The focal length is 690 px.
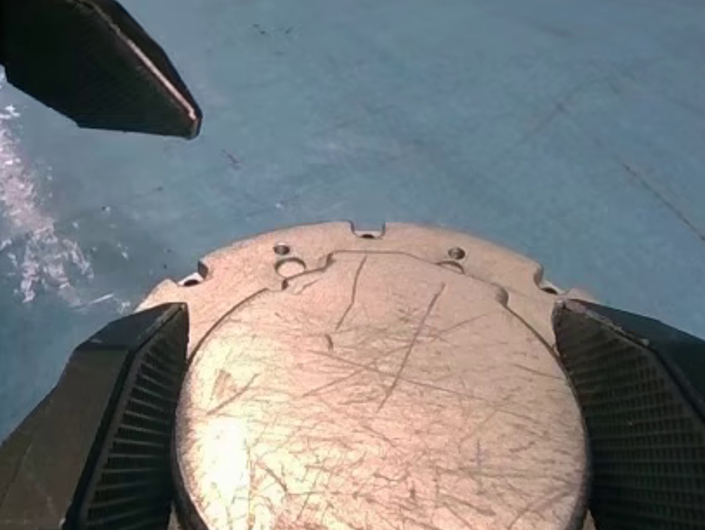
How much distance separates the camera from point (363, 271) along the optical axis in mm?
113

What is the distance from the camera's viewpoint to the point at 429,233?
127 mm

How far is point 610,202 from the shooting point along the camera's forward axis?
0.639 feet

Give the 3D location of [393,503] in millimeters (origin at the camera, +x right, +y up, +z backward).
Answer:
(5, -29, -83)

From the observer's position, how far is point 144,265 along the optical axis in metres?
0.175

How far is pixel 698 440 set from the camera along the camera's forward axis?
7.2cm

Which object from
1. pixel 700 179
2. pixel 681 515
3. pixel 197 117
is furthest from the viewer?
pixel 700 179

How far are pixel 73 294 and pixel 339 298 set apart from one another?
8.9cm

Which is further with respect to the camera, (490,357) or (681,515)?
(490,357)

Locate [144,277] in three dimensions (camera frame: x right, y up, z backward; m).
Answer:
(-0.053, -0.003, -0.172)

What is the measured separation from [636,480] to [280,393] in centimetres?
4.5

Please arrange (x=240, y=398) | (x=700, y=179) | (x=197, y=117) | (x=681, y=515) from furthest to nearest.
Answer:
(x=700, y=179), (x=197, y=117), (x=240, y=398), (x=681, y=515)

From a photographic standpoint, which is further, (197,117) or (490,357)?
(197,117)

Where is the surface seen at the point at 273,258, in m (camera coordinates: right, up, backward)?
(-0.014, 0.001, -0.121)

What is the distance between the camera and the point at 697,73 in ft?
0.805

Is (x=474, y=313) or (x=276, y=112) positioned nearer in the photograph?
(x=474, y=313)

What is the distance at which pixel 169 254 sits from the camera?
178 millimetres

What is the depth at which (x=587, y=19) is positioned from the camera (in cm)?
27.4

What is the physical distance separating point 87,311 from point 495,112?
0.142 m

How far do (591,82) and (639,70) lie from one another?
0.021m

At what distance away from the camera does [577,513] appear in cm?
8.4

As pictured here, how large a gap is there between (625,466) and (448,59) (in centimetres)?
19.4

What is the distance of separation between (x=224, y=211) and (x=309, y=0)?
13.5 cm
